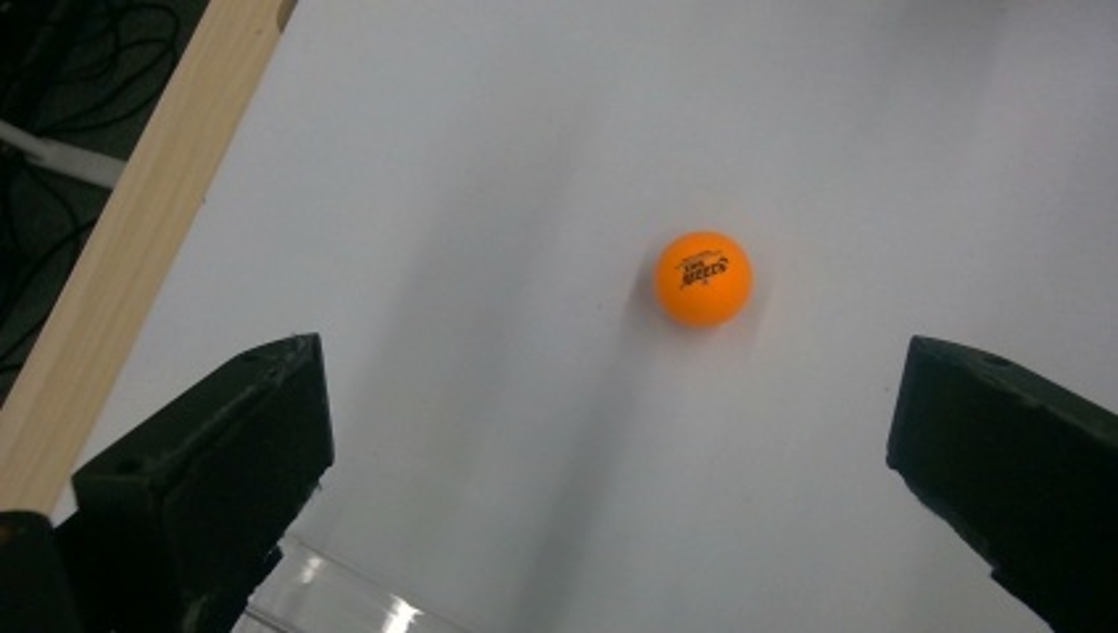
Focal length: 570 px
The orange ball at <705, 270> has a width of 3.8 centimetres.
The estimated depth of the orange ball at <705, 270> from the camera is 22.4 centimetres.
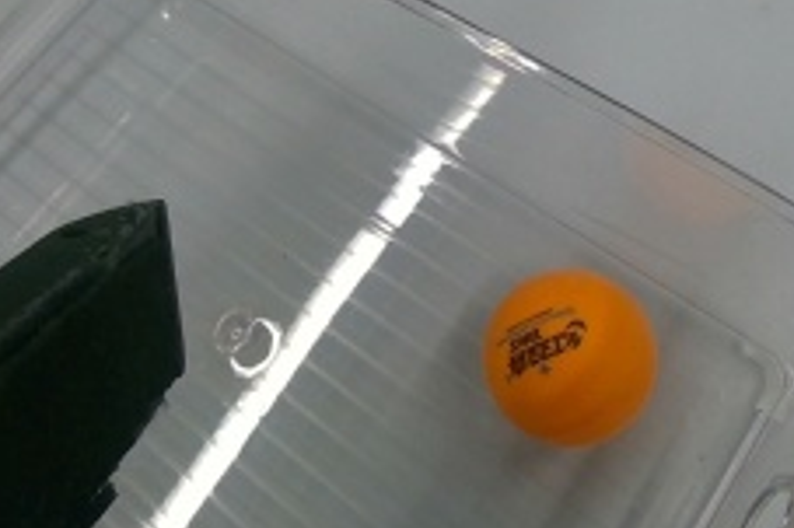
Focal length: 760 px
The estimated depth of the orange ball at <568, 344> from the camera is 16.2 centimetres.
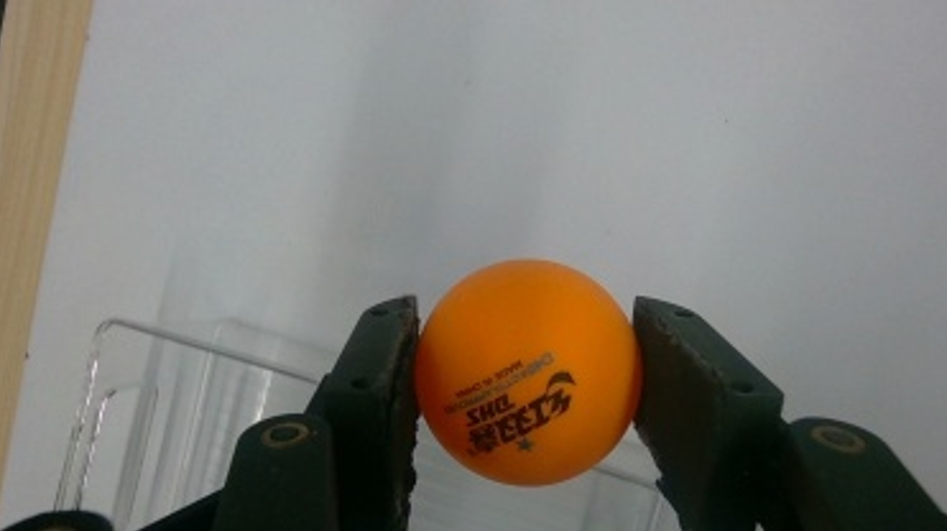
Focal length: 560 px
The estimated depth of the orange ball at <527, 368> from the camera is 7.3 centimetres.
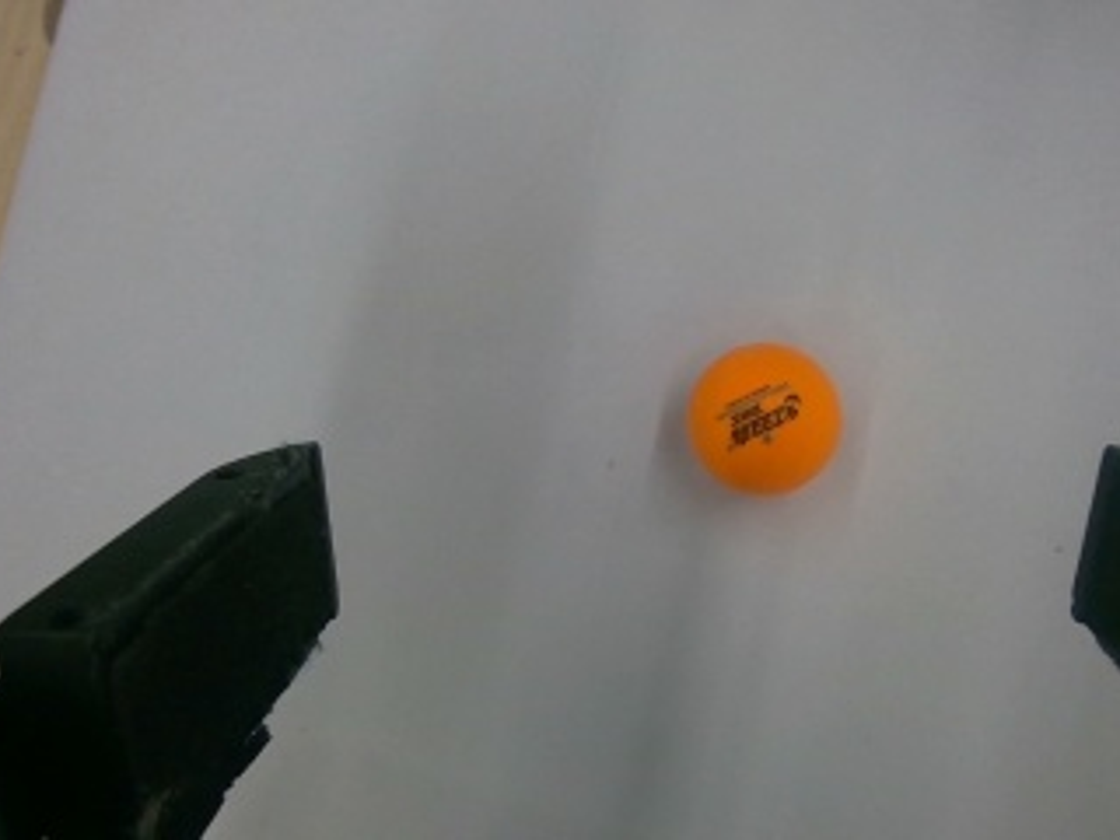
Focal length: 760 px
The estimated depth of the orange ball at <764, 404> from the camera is 18.4 centimetres.
